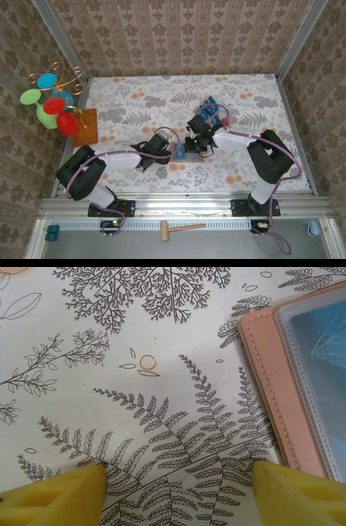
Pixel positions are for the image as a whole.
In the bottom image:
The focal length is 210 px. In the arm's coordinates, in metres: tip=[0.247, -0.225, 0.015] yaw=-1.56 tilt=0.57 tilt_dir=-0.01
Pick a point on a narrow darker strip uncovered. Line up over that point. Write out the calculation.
Narrow darker strip uncovered: at (324, 337)
Where the gripper would land: (178, 472)
Gap right in the image ≈ 0.063 m
Gap up in the image ≈ 0.058 m
Image right, in the arm's axes = (cos(yaw), sin(yaw)) = (cos(-1.56), sin(-1.56)) = (0.011, -1.000)
Image up, in the arm's axes = (-sin(yaw), cos(yaw)) = (1.000, 0.011)
Move = gap right * image right + gap up * image up = 0.063 * (0.011, -1.000) + 0.058 * (1.000, 0.011) = (0.059, -0.062) m
Target = tip + move = (0.247, -0.225) + (0.059, -0.062) = (0.306, -0.287) m
Distance to move = sqrt(0.059^2 + (-0.062)^2) = 0.086 m
Lined up already (within 0.02 m)? 0.086 >= 0.02, so no
